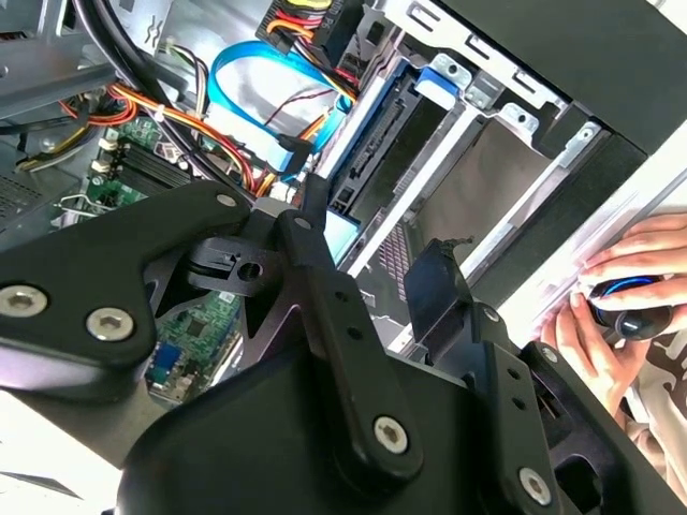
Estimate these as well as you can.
Is it the case that the point at (113, 391) lies farther from the camera than the point at (615, 300)? (yes/no)
No.

What's the extra depth of the point at (638, 327) beyond the point at (549, 194)? Report lengths in centimeters. Roughly is fine.
19

What's the distance between the point at (100, 234) and the point at (35, 194)? Report lengths in centimeters. Roughly is fine.
31

camera to the point at (35, 194) distance pls
Report lengths in centimeters. Roughly is fine.
32

Taking depth into account, what's the distance between the point at (82, 216) and the point at (549, 194)? Report lengths in centimeters. Roughly is fine.
34

Find the distance between the point at (100, 234) and the camera. Report lengths in centimeters. Roughly is fine.
8

How far away from the viewer does the point at (82, 216) sit? Report lengths in centimeters. Roughly is fine.
34

